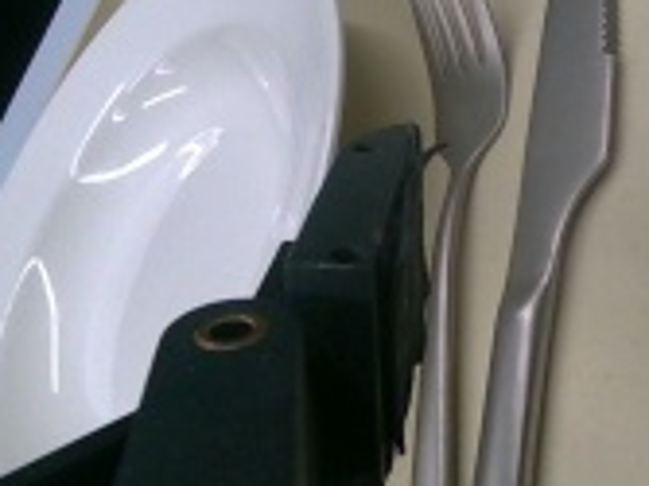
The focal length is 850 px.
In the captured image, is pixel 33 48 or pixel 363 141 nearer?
pixel 363 141

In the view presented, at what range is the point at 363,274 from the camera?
0.078 metres

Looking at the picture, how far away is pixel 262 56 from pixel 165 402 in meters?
0.199

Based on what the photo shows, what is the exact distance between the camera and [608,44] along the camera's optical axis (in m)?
0.171

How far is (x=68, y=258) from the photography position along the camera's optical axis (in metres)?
0.314

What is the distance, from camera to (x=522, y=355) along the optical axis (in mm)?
160

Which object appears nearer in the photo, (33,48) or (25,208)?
(25,208)

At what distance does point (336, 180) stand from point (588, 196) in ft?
0.283

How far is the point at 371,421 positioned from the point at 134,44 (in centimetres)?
24.9

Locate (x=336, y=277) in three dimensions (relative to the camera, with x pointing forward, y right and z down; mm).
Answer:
(79, 1, 3)

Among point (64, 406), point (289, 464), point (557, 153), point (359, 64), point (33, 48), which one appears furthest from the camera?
point (33, 48)

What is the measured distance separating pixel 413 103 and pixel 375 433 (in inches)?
5.89

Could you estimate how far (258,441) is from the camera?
6.5 centimetres

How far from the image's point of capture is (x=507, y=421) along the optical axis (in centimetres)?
15.8

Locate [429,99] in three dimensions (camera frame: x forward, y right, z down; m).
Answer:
(0.217, 0.027, -0.037)

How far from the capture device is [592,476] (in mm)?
146

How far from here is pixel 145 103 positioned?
0.303 meters

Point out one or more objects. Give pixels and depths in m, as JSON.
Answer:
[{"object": "fork", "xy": [452, 40], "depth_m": 0.207}]
